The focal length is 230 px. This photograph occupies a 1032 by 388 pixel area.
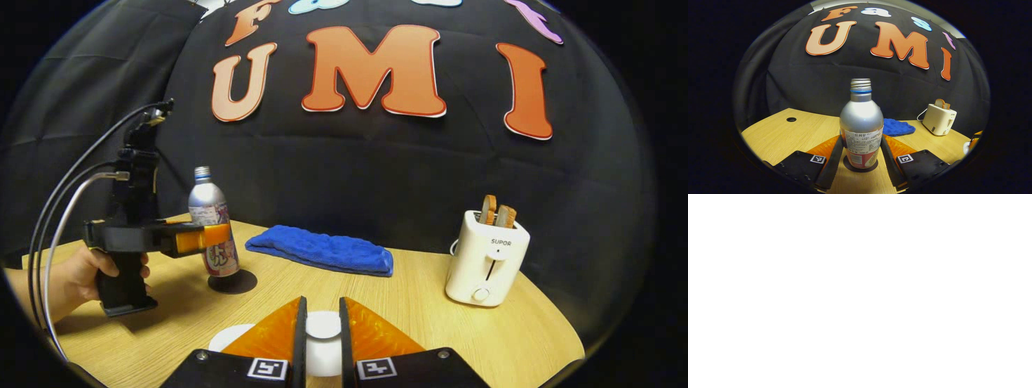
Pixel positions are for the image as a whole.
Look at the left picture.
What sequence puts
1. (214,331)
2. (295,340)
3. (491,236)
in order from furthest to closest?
(491,236)
(214,331)
(295,340)

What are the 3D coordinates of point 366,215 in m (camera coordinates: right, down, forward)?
(0.060, 0.064, 0.590)

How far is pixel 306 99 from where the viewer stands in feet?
1.834

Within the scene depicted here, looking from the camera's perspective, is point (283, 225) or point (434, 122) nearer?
point (434, 122)

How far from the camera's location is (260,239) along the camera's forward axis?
51.9cm

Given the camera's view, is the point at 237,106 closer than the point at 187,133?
Yes

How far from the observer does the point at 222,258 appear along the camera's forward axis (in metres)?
0.297

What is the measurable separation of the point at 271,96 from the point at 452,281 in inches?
27.55

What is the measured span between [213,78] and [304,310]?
0.930 m

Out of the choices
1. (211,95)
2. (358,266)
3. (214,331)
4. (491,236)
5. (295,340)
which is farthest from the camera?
(211,95)

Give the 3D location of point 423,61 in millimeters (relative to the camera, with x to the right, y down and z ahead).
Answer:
(202, -361, 427)

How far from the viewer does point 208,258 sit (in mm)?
289

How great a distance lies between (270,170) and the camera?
2.095 feet

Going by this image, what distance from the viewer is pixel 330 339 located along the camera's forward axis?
0.101m

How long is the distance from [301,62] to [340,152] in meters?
0.331

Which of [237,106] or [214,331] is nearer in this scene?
[214,331]

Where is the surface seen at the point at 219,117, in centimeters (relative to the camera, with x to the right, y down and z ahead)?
(-43.4, -31.6, 66.8)

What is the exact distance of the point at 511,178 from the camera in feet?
1.396

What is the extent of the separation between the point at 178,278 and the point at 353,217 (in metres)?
0.464

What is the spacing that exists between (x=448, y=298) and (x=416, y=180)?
31.3 centimetres

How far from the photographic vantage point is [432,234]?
54.9 centimetres

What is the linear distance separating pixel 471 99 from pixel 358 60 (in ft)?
0.987

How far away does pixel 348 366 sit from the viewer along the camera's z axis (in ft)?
0.227
